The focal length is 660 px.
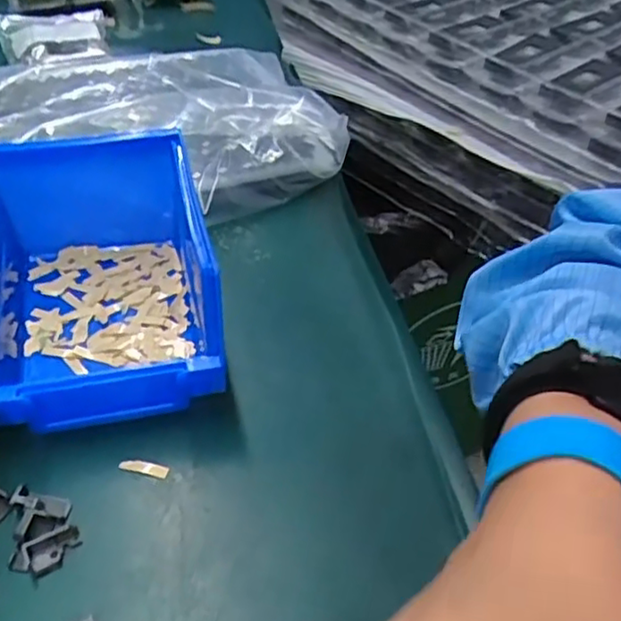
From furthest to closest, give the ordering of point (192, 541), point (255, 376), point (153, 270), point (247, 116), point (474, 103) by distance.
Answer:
point (474, 103) → point (247, 116) → point (153, 270) → point (255, 376) → point (192, 541)

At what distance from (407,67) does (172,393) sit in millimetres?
426

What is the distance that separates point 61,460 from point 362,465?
0.134 m

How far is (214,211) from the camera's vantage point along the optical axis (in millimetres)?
411

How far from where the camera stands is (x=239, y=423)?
1.018ft

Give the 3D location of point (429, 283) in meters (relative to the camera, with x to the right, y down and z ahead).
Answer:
(0.122, -0.027, 0.684)

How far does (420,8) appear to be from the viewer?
0.629m

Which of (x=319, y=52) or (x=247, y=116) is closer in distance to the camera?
(x=247, y=116)

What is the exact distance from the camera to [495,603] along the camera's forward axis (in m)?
0.146

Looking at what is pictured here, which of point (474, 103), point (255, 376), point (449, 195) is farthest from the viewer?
point (449, 195)

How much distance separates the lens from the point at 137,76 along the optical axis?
1.619 ft

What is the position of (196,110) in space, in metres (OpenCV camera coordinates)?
(-0.078, -0.136, 0.456)

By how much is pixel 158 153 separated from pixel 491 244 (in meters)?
0.351

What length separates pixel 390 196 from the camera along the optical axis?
66.8 cm

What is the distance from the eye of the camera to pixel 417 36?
23.10 inches

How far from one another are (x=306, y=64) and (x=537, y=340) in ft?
1.721

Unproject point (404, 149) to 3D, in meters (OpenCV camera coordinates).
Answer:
(0.089, -0.153, 0.639)

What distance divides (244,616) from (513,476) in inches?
4.77

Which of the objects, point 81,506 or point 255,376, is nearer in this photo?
point 81,506

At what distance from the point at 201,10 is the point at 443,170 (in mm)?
268

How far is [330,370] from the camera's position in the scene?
33.7 cm

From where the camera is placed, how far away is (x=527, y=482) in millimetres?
184

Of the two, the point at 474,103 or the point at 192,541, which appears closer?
the point at 192,541
